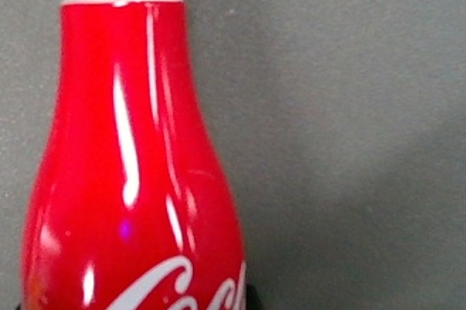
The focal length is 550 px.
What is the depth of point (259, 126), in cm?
14.5
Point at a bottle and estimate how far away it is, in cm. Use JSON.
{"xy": [133, 265], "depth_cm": 10.2}
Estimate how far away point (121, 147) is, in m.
0.10
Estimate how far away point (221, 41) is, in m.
0.14
